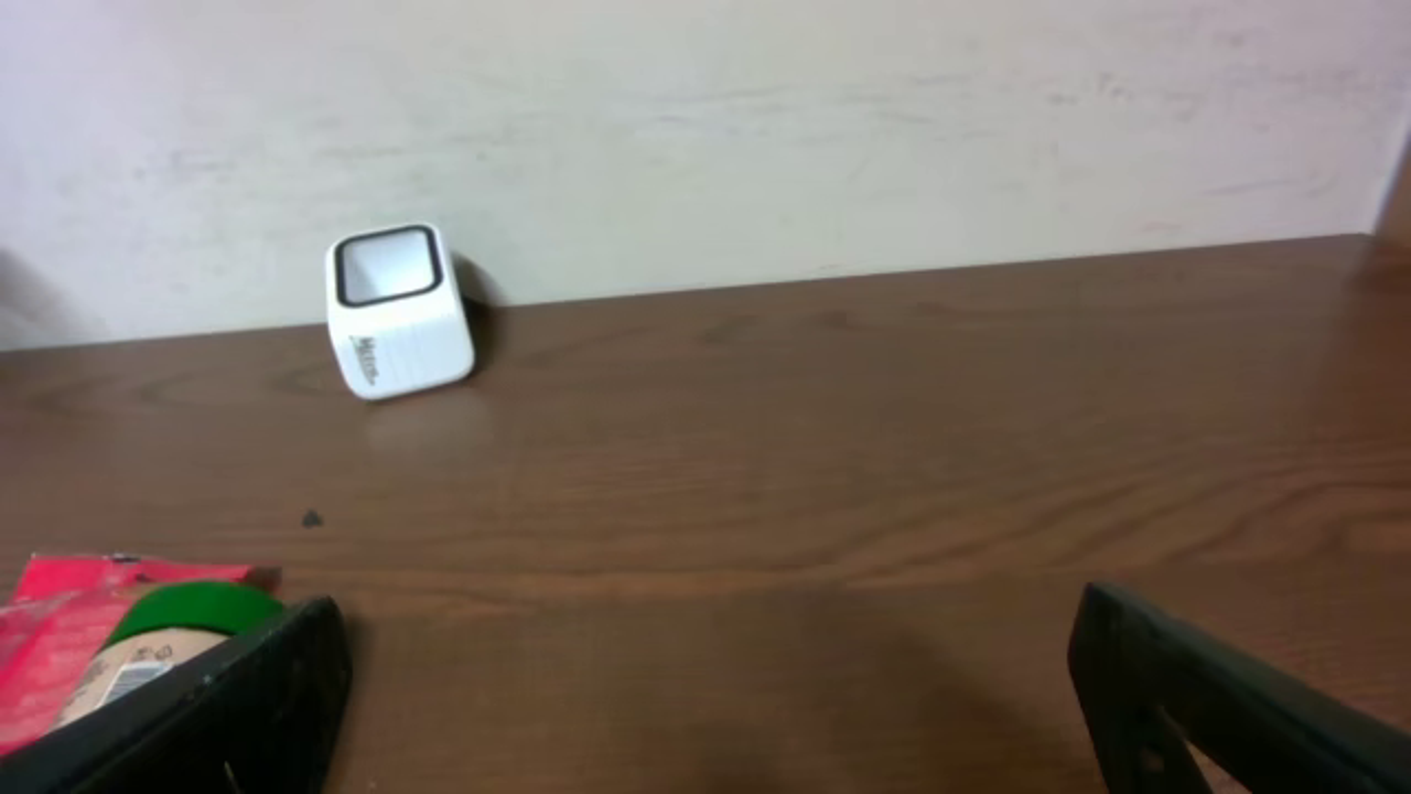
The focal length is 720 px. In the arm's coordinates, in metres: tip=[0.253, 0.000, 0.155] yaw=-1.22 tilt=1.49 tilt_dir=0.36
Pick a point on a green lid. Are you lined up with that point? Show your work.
Green lid: pixel (223, 607)
Where the gripper would land if lowered straight down: below the picture
Error right in the picture ≈ -0.181 m
Error up in the picture ≈ 0.115 m
Picture right, in the arm's axes = (cos(yaw), sin(yaw)) = (cos(-1.22), sin(-1.22)) = (0.344, -0.939)
Picture up, in the arm's axes = (-sin(yaw), cos(yaw)) = (0.939, 0.344)
Move = error right × picture right + error up × picture up = -0.181 × (0.344, -0.939) + 0.115 × (0.939, 0.344) = (0.046, 0.210) m
Target = tip + move = (0.253, 0.000) + (0.046, 0.210) = (0.299, 0.210) m
Distance to move = √(0.046² + 0.210²) = 0.215 m
Lined up (within 0.02 m)? 0.215 ≥ 0.02, so no
